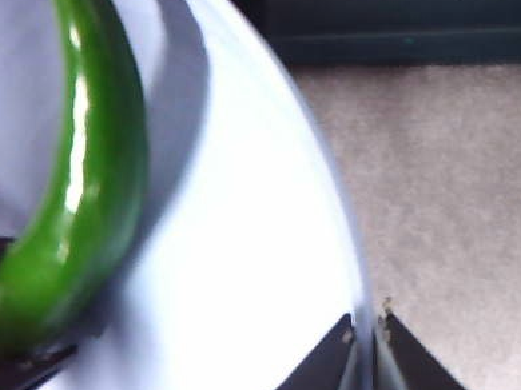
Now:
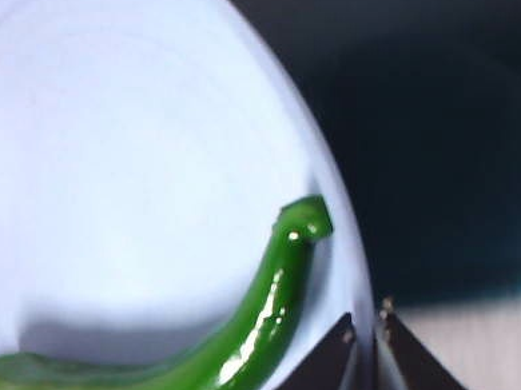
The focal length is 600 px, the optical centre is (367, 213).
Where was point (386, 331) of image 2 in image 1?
on the gripper
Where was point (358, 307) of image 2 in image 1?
moved
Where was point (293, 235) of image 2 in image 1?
moved
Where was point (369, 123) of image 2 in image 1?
out of view
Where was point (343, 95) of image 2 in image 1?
out of view
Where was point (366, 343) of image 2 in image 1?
on the gripper
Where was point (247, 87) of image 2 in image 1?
out of view
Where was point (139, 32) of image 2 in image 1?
out of view
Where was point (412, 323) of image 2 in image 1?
out of view
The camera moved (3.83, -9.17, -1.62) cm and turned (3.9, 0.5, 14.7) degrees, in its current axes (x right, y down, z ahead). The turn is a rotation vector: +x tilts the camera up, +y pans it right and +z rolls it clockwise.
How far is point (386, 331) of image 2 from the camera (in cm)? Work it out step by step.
In image 1: it moves with the camera, so can't triangulate
Estimated depth ≈ 11.8 cm
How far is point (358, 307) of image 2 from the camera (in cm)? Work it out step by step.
In image 1: it moved, so can't triangulate
Estimated depth ≈ 12.0 cm
